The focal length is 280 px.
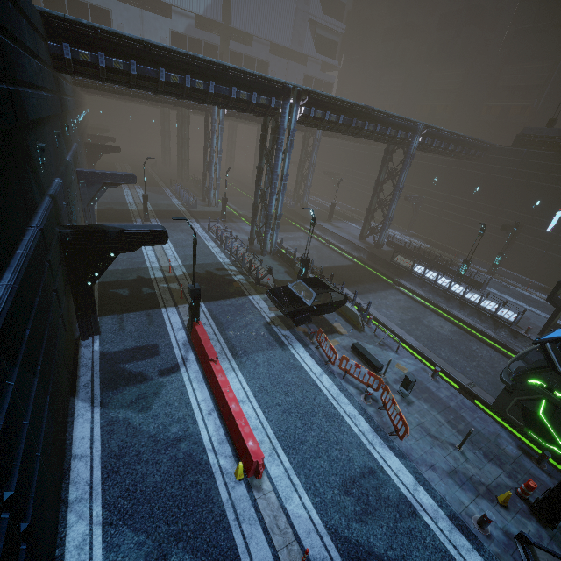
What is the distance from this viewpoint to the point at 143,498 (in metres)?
7.47

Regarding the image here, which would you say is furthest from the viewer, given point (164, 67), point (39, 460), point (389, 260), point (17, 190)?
point (389, 260)

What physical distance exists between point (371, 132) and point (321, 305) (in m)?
17.3

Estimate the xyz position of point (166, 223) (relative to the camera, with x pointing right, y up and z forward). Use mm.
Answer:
(-10933, 5530, 27016)

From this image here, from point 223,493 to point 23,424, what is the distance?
542cm

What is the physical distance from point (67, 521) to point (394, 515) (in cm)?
857

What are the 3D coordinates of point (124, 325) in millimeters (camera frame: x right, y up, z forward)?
(-7417, -2140, 13297)

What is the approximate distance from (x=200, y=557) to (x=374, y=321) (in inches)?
598

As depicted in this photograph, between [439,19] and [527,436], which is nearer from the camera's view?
[527,436]

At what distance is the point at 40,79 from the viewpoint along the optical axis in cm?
989

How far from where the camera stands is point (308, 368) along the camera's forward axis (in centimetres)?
1273

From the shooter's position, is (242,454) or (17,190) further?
(242,454)

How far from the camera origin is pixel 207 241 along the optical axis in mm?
24469

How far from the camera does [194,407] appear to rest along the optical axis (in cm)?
1009

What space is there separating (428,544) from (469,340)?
1482cm

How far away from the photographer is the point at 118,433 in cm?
886

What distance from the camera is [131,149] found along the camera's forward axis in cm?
7300

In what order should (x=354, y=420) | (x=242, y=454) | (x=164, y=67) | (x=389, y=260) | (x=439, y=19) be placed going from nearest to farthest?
(x=242, y=454)
(x=354, y=420)
(x=164, y=67)
(x=389, y=260)
(x=439, y=19)

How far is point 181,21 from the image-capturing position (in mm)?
44125

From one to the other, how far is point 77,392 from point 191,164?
2592 inches

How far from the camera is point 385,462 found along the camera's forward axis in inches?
371

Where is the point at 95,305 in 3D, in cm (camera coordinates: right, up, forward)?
(-780, -105, 1180)

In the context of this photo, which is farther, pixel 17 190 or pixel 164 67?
pixel 164 67
